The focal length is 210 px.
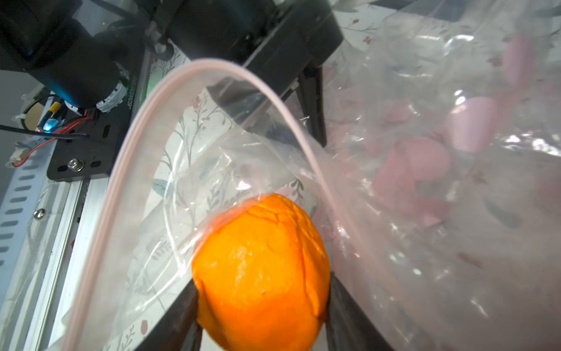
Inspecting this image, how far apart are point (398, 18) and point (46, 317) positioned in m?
0.433

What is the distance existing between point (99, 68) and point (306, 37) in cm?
21.5

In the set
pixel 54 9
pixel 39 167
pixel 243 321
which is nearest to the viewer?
pixel 243 321

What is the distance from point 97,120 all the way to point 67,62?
5.5 cm

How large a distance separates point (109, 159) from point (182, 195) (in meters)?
0.083

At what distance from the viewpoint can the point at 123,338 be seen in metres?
0.147

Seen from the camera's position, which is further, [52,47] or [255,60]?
[52,47]

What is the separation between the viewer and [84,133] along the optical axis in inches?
7.78

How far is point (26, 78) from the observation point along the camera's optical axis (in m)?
0.244

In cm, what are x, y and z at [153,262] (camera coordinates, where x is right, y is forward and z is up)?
(-10.5, 16.4, -6.6)

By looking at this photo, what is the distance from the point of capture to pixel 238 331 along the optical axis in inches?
2.93

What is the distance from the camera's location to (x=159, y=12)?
9.0cm

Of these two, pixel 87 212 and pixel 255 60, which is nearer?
pixel 255 60

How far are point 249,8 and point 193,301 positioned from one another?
0.119m

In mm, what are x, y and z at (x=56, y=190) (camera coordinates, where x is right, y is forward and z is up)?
(-220, 188, -13)

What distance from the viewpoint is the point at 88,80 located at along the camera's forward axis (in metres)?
0.183

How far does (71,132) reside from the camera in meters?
0.199

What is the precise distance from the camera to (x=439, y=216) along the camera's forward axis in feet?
0.512

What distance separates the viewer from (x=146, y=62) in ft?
0.790

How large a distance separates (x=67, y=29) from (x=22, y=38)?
0.119 feet

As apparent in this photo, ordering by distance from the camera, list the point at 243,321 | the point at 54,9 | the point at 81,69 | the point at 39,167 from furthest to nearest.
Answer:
the point at 39,167, the point at 81,69, the point at 54,9, the point at 243,321

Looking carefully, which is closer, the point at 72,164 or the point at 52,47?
the point at 52,47

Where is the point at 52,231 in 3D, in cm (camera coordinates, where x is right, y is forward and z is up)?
(-20.8, 17.5, -4.7)
